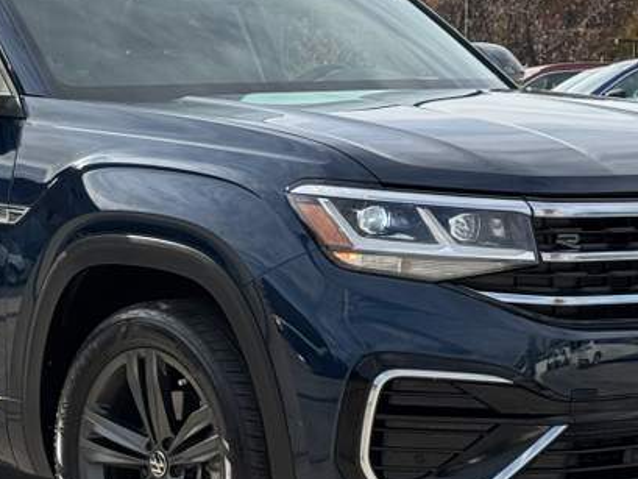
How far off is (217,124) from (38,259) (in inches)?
24.5

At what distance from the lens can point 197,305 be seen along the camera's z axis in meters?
5.47

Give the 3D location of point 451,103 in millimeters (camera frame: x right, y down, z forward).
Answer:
(359, -369, 6070)

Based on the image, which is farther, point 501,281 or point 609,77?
point 609,77

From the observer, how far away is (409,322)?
5066 millimetres

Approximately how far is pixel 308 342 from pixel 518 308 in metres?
0.49

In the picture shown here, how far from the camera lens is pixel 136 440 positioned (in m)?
5.64

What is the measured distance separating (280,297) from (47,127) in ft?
3.36

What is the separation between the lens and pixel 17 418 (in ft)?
19.4

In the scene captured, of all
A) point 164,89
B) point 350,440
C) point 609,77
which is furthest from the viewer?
point 609,77

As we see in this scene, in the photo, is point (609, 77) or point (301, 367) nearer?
point (301, 367)

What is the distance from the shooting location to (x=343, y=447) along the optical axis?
5.11 metres

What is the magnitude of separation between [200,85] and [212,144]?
0.70m

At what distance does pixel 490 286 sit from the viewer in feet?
16.8

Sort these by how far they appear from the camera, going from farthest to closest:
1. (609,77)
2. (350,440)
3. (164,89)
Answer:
(609,77), (164,89), (350,440)

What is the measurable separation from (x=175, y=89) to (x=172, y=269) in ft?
2.66

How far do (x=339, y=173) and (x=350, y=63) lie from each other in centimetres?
147

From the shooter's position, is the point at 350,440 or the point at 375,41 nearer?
the point at 350,440

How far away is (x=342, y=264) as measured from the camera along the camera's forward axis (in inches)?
202

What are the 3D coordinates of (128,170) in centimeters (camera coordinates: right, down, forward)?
(-48, -17, 556)

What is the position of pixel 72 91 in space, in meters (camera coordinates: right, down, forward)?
(-0.67, -0.40, 5.97)

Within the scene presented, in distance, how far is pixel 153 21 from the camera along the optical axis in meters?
6.39

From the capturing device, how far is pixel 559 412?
512 centimetres
